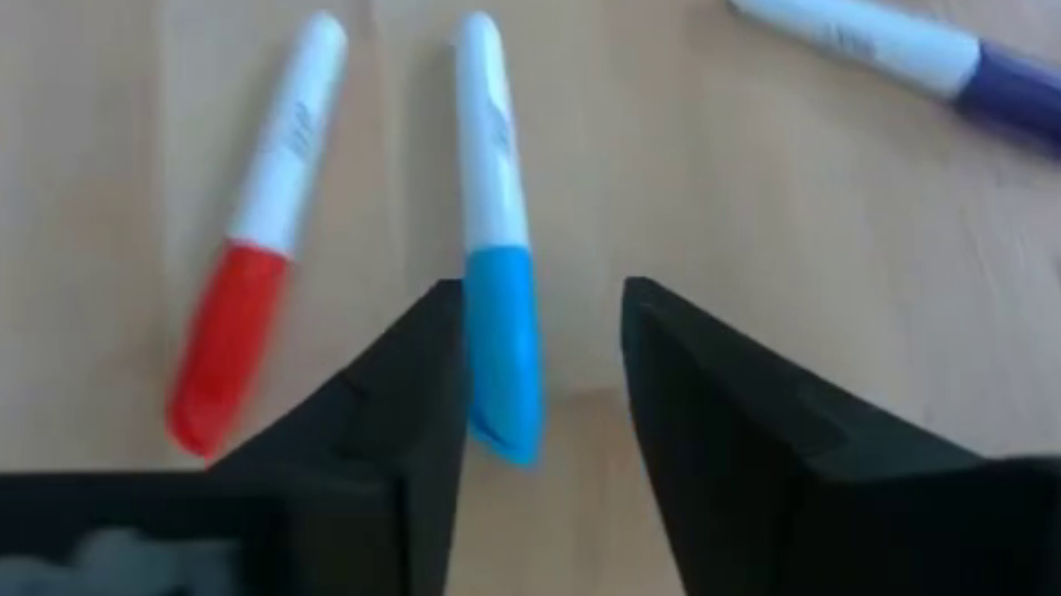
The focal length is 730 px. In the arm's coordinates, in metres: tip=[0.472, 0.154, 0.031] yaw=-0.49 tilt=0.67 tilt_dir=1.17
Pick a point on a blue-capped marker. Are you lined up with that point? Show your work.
Blue-capped marker: pixel (493, 232)
Going straight down, the gripper lands at: (552, 343)
Error right in the image ~ -0.012 m
Error up in the image ~ 0.020 m
Image right, in the arm's axes = (cos(yaw), sin(yaw)) = (cos(-0.49), sin(-0.49)) = (0.882, -0.471)
Image up, in the arm's axes = (-sin(yaw), cos(yaw)) = (0.471, 0.882)
Move = error right * image right + error up * image up = -0.012 * (0.882, -0.471) + 0.020 * (0.471, 0.882) = (-0.001, 0.023) m
Target = tip + move = (0.472, 0.154) + (-0.001, 0.023) = (0.471, 0.177) m
Length of the move = sqrt((-0.001)**2 + 0.023**2) = 0.023 m
Lined up (within 0.02 m)? 0.023 >= 0.02, so no
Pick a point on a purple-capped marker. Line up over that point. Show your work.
Purple-capped marker: pixel (954, 61)
Going straight down, the gripper lands at: (552, 343)
Error right in the image ~ 0.082 m
Error up in the image ~ 0.055 m
Image right, in the arm's axes = (cos(yaw), sin(yaw)) = (cos(-0.49), sin(-0.49)) = (0.882, -0.471)
Image up, in the arm's axes = (-sin(yaw), cos(yaw)) = (0.471, 0.882)
Move = error right * image right + error up * image up = 0.082 * (0.882, -0.471) + 0.055 * (0.471, 0.882) = (0.098, 0.010) m
Target = tip + move = (0.472, 0.154) + (0.098, 0.010) = (0.570, 0.164) m
Length of the move = sqrt(0.098**2 + 0.010**2) = 0.099 m
Lined up already (within 0.02 m)? 0.099 >= 0.02, so no
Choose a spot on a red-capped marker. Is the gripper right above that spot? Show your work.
Red-capped marker: pixel (252, 244)
Going straight down, the gripper lands at: (552, 343)
Error right in the image ~ -0.057 m
Error up in the image ~ 0.018 m
Image right, in the arm's axes = (cos(yaw), sin(yaw)) = (cos(-0.49), sin(-0.49)) = (0.882, -0.471)
Image up, in the arm's axes = (-sin(yaw), cos(yaw)) = (0.471, 0.882)
Move = error right * image right + error up * image up = -0.057 * (0.882, -0.471) + 0.018 * (0.471, 0.882) = (-0.042, 0.043) m
Target = tip + move = (0.472, 0.154) + (-0.042, 0.043) = (0.430, 0.197) m
Length of the move = sqrt((-0.042)**2 + 0.043**2) = 0.060 m
Lined up (within 0.02 m)? 0.060 >= 0.02, so no
